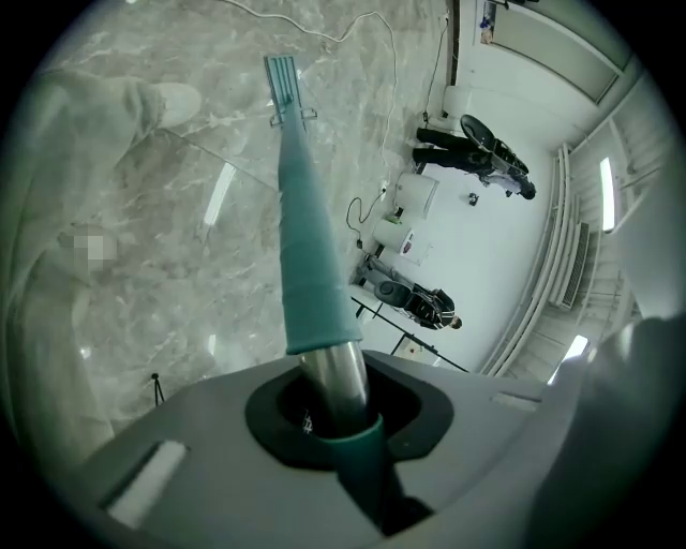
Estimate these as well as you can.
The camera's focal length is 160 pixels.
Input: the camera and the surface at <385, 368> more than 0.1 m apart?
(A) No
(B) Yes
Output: A
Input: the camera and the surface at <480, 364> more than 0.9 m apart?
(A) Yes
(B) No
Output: A
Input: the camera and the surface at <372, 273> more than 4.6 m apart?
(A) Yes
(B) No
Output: B
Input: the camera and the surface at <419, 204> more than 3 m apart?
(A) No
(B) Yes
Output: A
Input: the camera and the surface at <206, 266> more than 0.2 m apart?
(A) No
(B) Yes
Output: B
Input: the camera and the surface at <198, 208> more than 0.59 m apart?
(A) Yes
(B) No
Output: B
